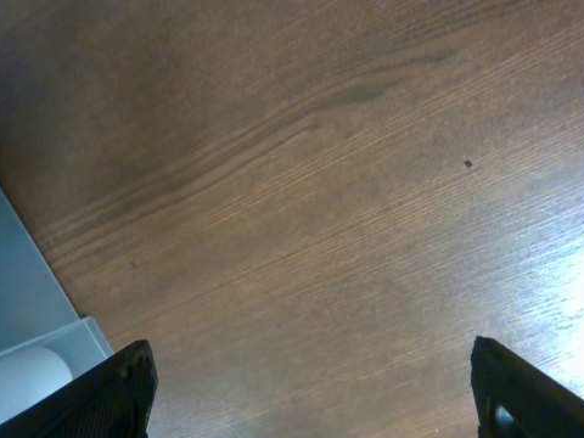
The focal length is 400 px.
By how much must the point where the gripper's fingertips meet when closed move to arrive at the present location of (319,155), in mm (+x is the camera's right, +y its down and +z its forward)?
(17, -79, 182)

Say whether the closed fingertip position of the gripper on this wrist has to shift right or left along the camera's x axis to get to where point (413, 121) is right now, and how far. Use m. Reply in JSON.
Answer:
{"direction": "right", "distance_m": 0.079}

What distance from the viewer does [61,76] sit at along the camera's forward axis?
1.001ft

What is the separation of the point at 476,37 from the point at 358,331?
0.21 metres

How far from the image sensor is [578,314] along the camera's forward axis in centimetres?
25.9

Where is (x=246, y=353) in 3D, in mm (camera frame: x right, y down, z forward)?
(-35, 104, 308)

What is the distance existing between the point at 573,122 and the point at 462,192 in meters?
0.08

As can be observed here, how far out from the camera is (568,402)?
2.42 inches

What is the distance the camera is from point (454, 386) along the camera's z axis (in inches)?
11.07

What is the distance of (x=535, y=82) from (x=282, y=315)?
234 mm

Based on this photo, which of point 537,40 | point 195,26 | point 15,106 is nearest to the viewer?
point 537,40

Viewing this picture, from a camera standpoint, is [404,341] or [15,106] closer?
[404,341]

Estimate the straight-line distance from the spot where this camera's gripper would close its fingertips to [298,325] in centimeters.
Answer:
20.7

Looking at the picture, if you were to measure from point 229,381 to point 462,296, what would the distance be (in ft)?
0.62

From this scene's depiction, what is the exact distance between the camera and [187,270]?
307 mm

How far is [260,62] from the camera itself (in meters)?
0.28

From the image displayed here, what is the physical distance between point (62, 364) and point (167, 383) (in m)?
0.09

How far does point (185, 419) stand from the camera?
326 millimetres

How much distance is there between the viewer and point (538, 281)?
0.26 metres

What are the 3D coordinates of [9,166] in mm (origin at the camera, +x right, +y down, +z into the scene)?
(-229, -43, 324)

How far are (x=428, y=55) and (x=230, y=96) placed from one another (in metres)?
0.14

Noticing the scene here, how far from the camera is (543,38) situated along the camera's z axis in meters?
0.24

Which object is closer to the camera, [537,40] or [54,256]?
[537,40]

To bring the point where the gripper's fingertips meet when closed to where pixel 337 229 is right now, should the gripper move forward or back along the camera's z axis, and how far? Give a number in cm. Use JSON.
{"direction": "forward", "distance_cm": 18.7}

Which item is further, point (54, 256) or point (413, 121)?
point (54, 256)

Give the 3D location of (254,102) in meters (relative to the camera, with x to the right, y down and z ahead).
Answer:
(-0.026, -0.082, 0.280)

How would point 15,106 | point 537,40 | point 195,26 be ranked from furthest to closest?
point 15,106, point 195,26, point 537,40
